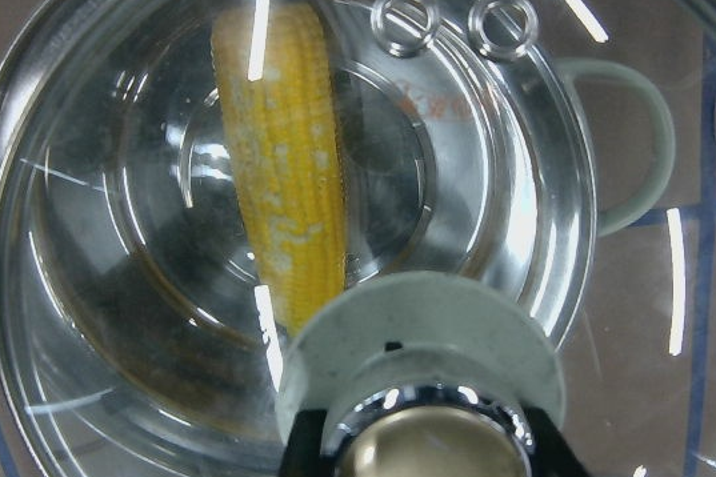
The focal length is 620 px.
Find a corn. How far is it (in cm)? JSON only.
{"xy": [275, 99], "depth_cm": 25.8}
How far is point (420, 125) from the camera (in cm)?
30.7
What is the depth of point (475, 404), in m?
0.127
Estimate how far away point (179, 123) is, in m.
0.310
